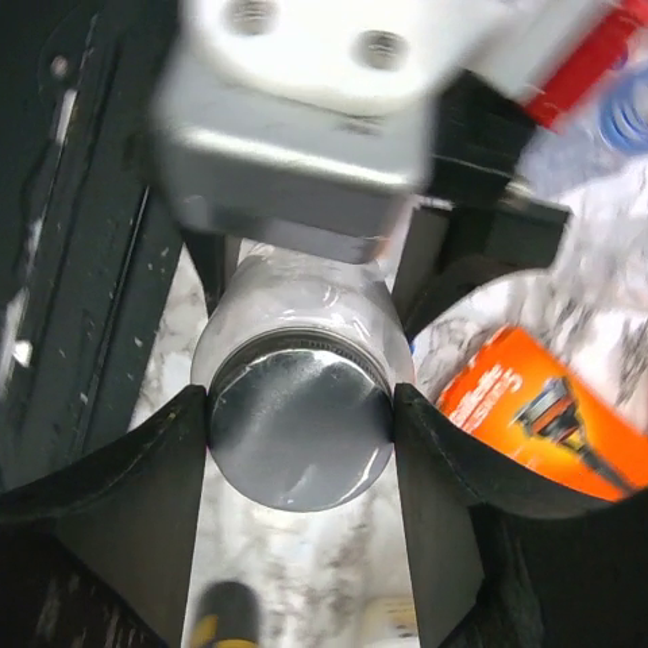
- If the orange snack pack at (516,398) stays put, which way does the metal lid go to reach it, right or left?
(A) left
(B) right
- B
- Is the width of the metal lid under 4 in?
(A) No
(B) Yes
- B
- To get to the metal lid, which way along the depth axis does the orange snack pack move, closer to the camera or farther from it?
(A) closer
(B) farther
- A
